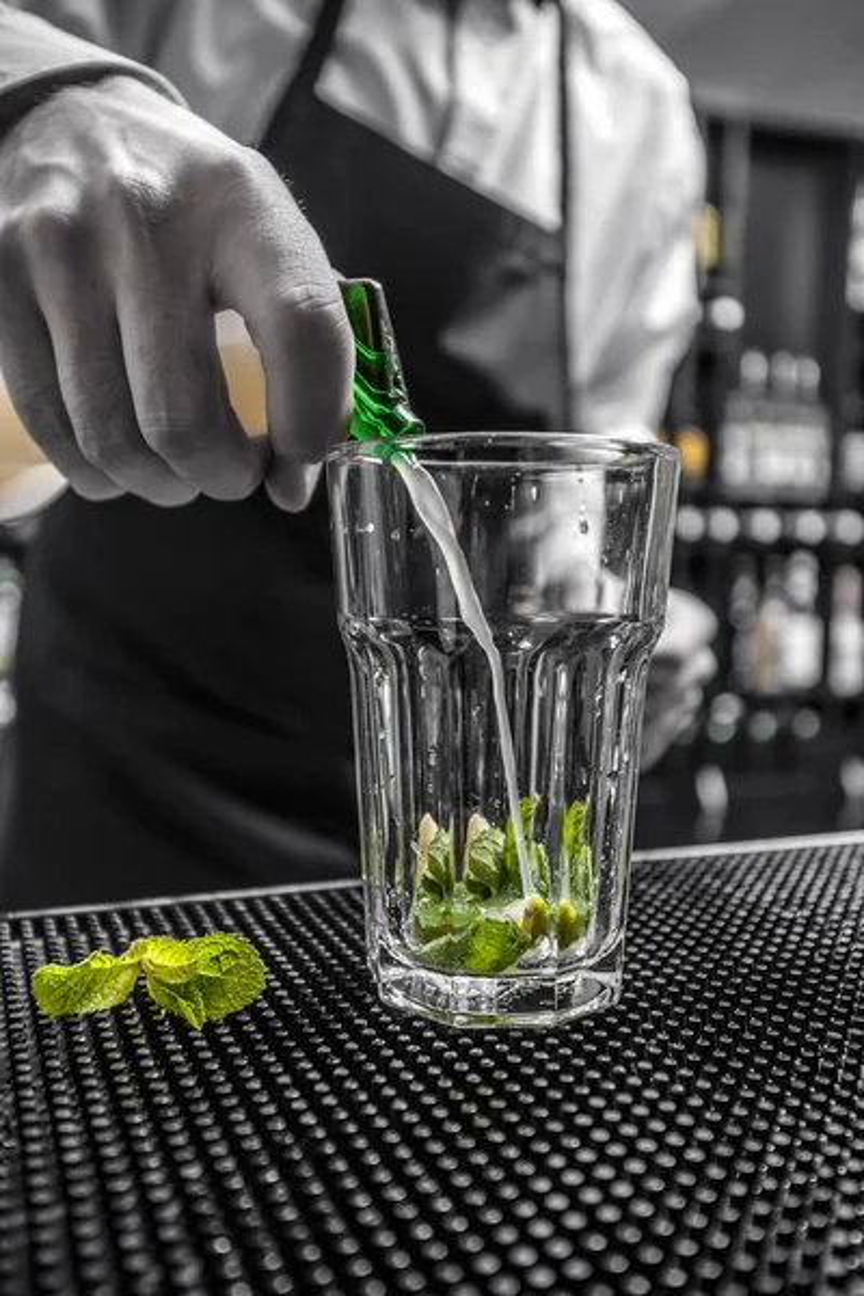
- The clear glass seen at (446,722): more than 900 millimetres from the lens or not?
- no
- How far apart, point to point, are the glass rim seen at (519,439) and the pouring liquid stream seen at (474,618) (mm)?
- 51 millimetres
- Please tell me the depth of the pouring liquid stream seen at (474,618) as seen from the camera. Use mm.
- 513 millimetres
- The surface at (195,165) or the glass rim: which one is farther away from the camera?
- the surface at (195,165)
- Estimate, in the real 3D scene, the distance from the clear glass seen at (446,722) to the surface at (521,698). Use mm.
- 22 millimetres
